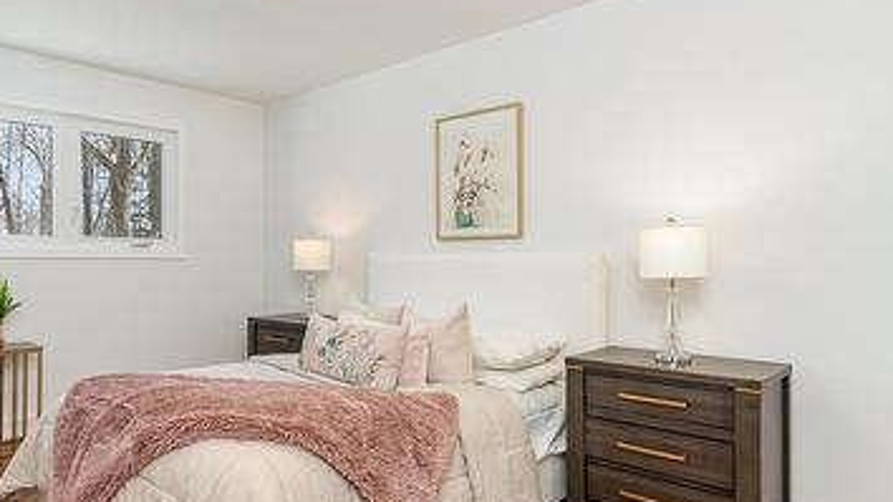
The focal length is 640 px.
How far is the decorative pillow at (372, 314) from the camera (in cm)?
341.4
